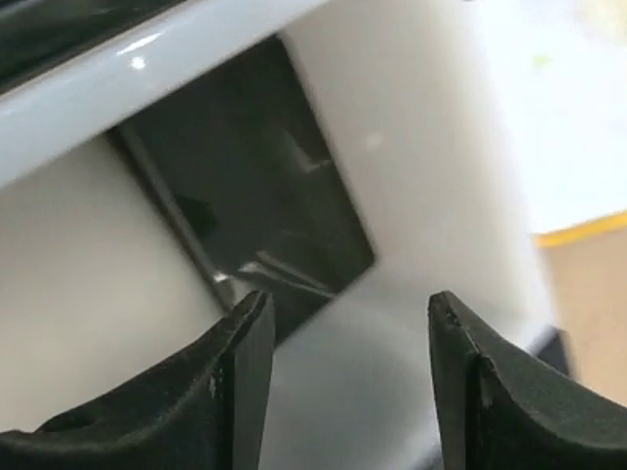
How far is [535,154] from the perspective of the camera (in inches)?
8.77

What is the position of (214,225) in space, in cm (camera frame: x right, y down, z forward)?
(-2.8, -0.3, 18.4)

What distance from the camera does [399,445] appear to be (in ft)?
0.50

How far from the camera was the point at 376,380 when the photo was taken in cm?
17.3

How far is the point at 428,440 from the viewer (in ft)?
0.51

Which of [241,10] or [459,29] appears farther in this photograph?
[459,29]

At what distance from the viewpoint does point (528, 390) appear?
3.33 inches

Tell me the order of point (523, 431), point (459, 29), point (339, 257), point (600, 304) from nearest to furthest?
point (523, 431) < point (459, 29) < point (339, 257) < point (600, 304)

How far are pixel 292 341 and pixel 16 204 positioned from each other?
9.1 centimetres

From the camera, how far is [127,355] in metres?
0.19

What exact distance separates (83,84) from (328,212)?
117 mm

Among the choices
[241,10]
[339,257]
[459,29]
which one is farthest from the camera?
[339,257]

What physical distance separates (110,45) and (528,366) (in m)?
0.08

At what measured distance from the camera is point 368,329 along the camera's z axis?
193mm

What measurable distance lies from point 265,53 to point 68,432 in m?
0.13

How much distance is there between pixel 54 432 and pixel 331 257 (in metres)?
0.14

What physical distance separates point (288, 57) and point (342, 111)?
0.075 ft

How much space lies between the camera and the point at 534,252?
161mm

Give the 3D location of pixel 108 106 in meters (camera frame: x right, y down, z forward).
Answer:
(-0.031, -0.020, 0.097)

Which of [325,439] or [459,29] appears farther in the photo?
[325,439]

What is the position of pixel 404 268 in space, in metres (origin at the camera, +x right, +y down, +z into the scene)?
(0.030, 0.011, 0.203)

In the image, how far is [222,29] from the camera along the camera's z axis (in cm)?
10.5

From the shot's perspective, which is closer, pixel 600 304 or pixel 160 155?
pixel 160 155
